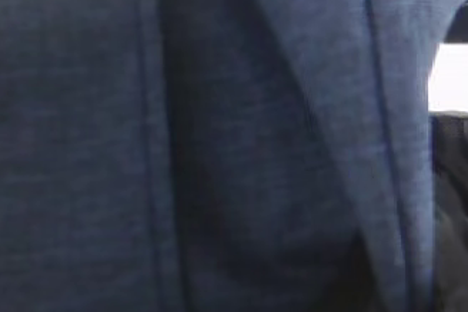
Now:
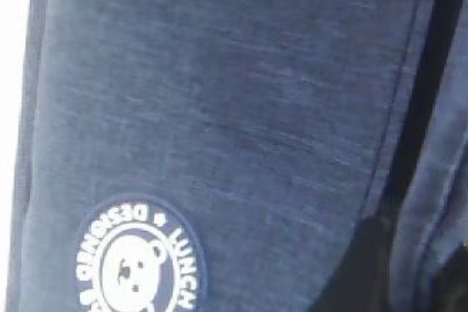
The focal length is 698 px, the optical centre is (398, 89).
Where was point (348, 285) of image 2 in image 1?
on the gripper
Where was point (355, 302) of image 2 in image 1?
on the gripper
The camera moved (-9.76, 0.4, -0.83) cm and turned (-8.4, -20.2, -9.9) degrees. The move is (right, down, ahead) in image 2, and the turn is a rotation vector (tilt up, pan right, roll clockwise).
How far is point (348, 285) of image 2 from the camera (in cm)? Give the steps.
In image 1: it moves with the camera, so can't triangulate
Depth by eye ≈ 9.5 cm
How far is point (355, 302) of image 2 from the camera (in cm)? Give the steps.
In image 1: it moves with the camera, so can't triangulate
Depth by eye ≈ 8.8 cm
